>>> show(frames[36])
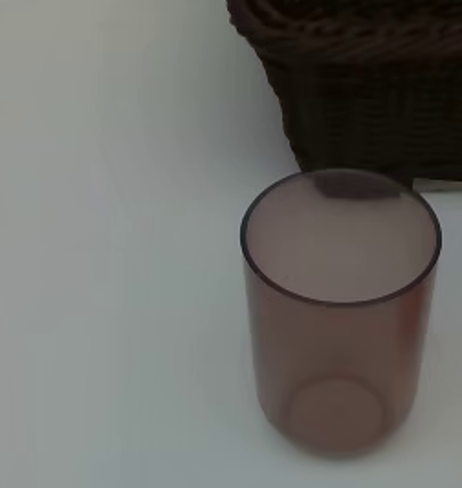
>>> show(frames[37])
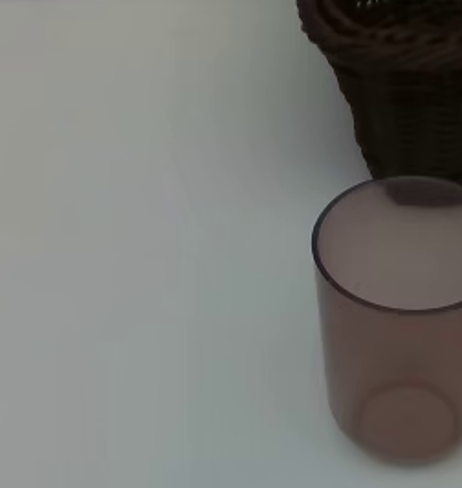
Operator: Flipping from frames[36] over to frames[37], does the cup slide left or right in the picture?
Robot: right
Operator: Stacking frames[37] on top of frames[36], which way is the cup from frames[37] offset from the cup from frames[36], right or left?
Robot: right
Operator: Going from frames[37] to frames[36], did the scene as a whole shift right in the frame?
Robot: no
